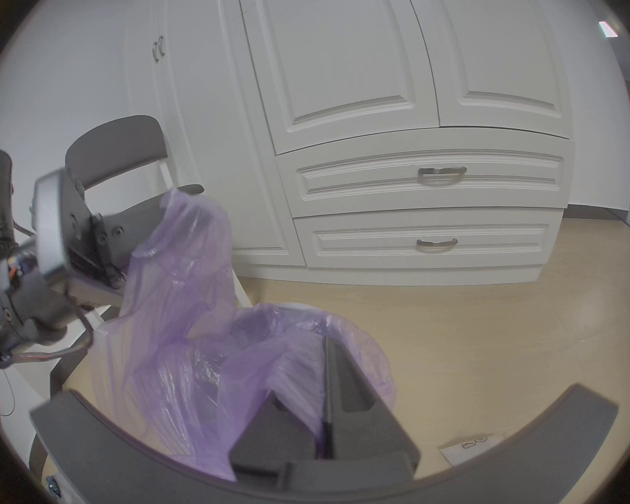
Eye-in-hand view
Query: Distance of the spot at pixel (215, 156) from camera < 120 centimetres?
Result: Yes.
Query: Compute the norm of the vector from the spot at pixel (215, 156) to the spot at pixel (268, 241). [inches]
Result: The direct distance between the spot at pixel (215, 156) and the spot at pixel (268, 241) works out to 13.1 inches.
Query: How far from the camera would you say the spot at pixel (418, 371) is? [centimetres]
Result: The z-distance from the camera to the spot at pixel (418, 371) is 32.1 centimetres.
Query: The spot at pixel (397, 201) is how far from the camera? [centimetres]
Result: The spot at pixel (397, 201) lies at roughly 40.6 centimetres from the camera.
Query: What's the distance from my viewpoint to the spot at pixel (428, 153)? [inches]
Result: The depth of the spot at pixel (428, 153) is 12.7 inches.
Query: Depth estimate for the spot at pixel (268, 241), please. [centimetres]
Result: The distance from the camera to the spot at pixel (268, 241) is 62.3 centimetres.
